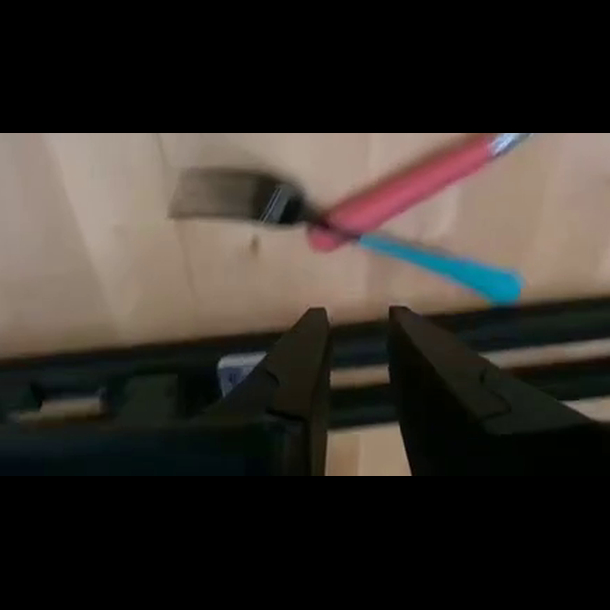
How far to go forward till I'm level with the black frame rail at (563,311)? 147 mm
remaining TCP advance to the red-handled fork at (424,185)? 121 mm
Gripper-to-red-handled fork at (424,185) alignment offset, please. Right: 45 mm, up: 12 mm
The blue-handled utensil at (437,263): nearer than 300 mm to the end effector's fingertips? Yes
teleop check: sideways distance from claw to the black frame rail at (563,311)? Right: 141 mm
